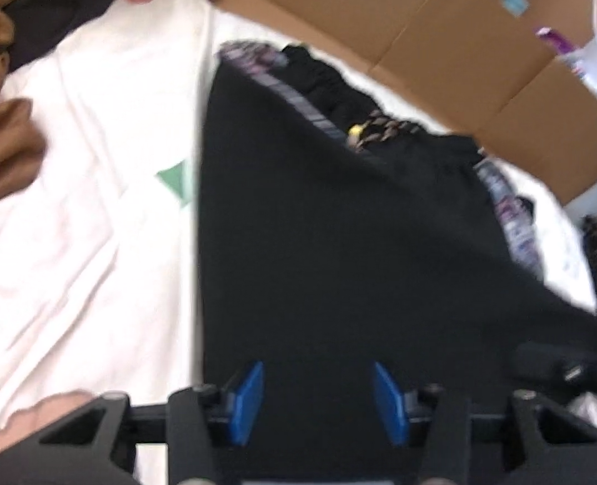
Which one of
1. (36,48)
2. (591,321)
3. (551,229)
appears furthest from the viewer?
(551,229)

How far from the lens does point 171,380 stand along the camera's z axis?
0.227 m

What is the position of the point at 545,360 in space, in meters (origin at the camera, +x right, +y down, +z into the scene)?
(0.140, 0.066, 0.195)

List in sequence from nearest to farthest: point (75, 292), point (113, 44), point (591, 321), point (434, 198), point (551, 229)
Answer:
point (591, 321)
point (75, 292)
point (113, 44)
point (434, 198)
point (551, 229)

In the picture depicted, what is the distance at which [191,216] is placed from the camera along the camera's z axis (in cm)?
29.0

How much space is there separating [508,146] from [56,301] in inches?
26.94

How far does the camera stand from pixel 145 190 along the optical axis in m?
0.279

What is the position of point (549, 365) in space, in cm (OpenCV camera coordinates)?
(14.2, 6.8, 19.2)

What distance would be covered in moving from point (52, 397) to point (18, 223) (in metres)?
0.114

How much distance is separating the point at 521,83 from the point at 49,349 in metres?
0.678

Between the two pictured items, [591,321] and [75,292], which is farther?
[75,292]

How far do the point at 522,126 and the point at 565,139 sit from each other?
0.266ft

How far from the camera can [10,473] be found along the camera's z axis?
5.1cm

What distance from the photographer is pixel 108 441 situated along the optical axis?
69 millimetres

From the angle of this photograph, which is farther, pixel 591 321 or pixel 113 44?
pixel 113 44

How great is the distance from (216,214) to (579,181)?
0.660 m

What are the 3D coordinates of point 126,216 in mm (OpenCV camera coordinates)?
(-118, -19, 264)

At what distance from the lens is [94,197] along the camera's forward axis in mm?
259

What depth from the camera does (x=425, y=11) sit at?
1.720 feet

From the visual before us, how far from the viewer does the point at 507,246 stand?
0.462 metres

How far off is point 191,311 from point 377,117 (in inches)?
11.52

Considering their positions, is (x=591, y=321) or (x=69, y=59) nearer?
(x=591, y=321)

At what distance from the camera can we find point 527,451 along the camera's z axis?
6.0cm
